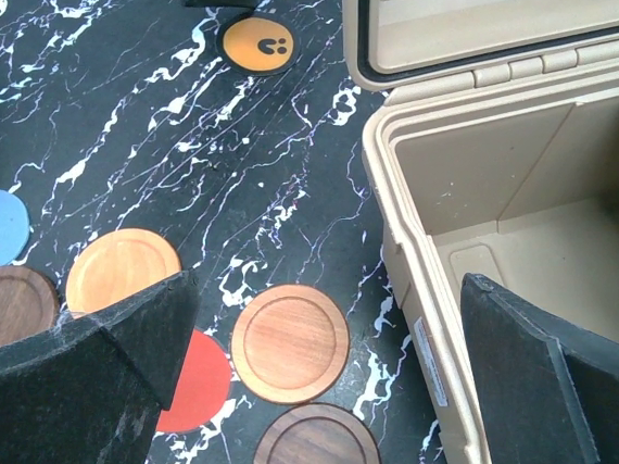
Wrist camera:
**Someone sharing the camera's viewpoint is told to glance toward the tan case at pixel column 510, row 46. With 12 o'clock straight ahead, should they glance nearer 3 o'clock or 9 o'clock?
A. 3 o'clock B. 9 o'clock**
A.

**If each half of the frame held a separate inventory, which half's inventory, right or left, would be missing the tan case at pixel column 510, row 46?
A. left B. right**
A.

